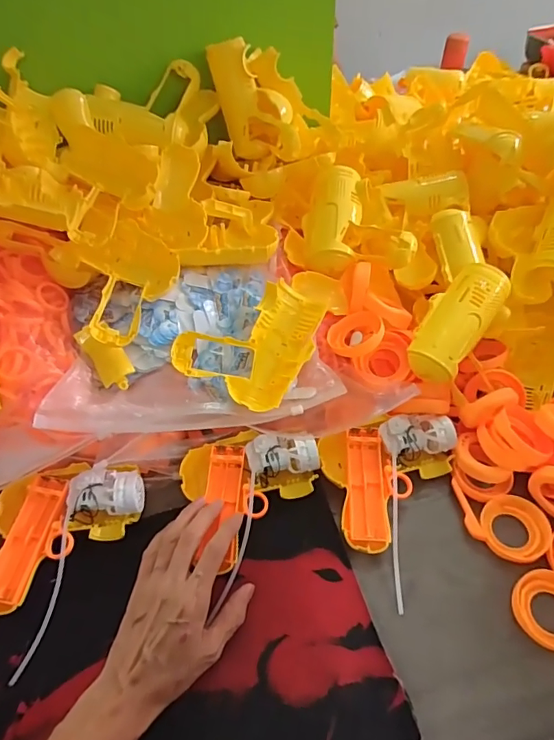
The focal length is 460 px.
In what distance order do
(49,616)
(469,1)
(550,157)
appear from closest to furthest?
(49,616)
(550,157)
(469,1)

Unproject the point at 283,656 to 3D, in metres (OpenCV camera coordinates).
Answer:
(0.005, 0.232, 0.380)

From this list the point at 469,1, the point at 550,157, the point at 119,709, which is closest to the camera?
the point at 119,709

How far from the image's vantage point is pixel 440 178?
1.889 feet

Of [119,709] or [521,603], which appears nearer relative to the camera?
[119,709]

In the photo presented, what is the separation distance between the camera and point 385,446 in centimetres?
46.6

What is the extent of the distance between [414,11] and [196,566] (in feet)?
6.657

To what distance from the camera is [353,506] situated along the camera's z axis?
1.445ft

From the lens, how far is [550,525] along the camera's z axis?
17.07 inches

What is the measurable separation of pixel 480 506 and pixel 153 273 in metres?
0.395

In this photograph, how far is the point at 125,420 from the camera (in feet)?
1.402

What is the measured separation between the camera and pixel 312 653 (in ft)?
1.249

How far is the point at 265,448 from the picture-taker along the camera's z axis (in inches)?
18.08

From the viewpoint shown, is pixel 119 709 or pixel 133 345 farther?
pixel 133 345

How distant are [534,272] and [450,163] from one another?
0.723ft

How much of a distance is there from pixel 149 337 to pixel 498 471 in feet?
1.209

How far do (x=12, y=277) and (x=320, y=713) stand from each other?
1.585 feet

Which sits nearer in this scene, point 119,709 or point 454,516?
point 119,709

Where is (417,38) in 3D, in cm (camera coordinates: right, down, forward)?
(52.1, -122.9, 171.6)

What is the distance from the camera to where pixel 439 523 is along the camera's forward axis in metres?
0.453

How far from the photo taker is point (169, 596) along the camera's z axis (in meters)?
0.366

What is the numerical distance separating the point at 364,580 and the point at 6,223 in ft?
1.667

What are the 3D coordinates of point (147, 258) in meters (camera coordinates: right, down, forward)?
(-0.135, -0.116, 0.478)
